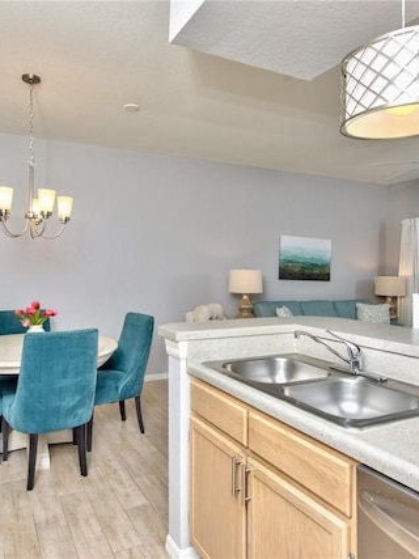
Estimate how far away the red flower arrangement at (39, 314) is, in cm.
307.0
